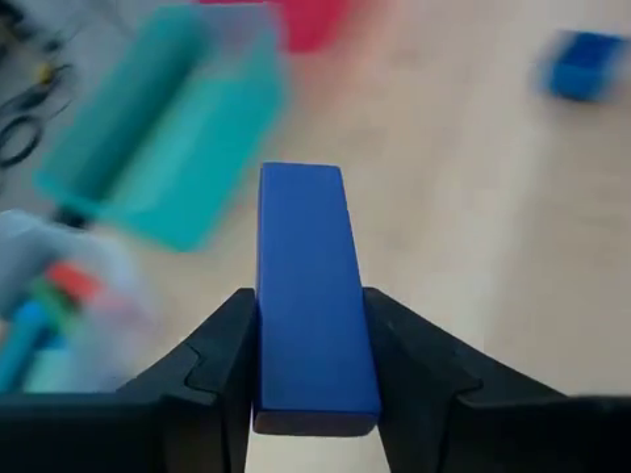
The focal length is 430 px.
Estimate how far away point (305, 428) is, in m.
0.086
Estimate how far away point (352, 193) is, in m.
0.280
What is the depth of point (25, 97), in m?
2.147
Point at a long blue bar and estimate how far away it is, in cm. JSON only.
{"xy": [303, 264], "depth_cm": 10.4}
